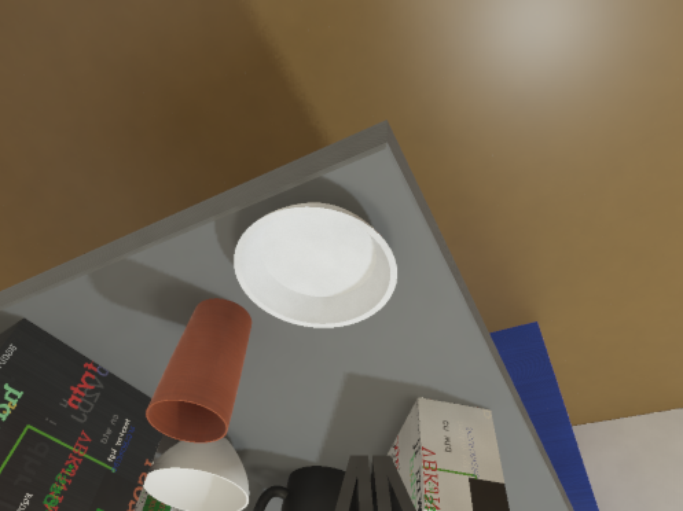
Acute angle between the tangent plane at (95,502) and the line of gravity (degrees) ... 0
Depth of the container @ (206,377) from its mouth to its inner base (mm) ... 74
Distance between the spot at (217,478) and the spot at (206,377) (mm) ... 241
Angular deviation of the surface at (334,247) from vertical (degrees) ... 90
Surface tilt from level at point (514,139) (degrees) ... 0
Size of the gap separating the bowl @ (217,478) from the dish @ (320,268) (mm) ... 179
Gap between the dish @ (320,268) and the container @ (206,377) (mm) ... 29
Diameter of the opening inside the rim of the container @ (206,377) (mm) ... 45
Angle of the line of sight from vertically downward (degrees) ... 41
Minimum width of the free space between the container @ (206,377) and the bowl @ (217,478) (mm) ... 115
